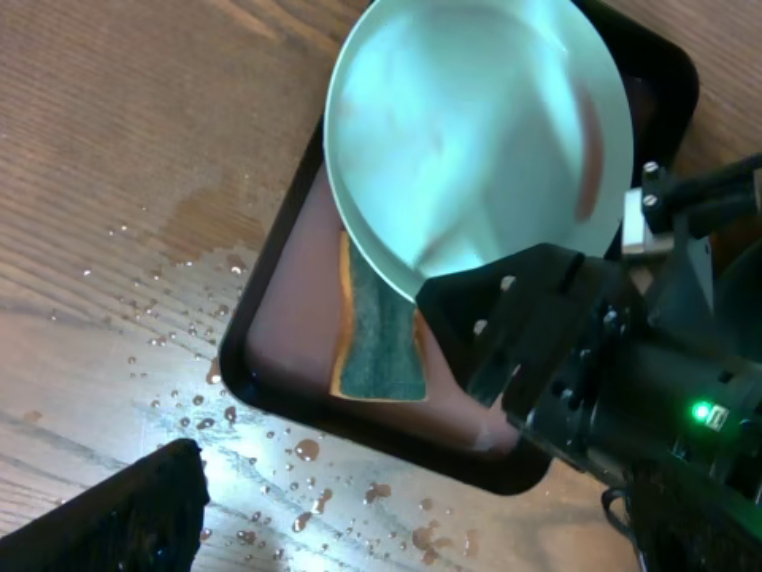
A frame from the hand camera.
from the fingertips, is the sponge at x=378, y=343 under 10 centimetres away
no

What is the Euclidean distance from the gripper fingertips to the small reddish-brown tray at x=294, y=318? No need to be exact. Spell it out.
twenty-one centimetres

